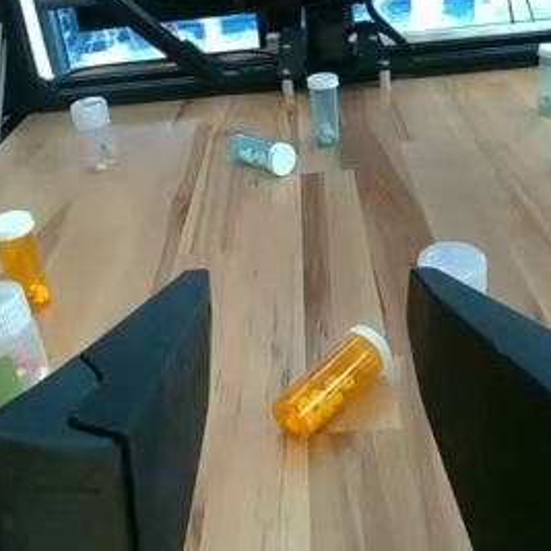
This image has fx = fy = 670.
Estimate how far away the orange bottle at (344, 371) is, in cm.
32.7
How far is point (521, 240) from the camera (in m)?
0.436
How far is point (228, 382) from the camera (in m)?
0.346
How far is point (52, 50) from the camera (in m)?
0.796
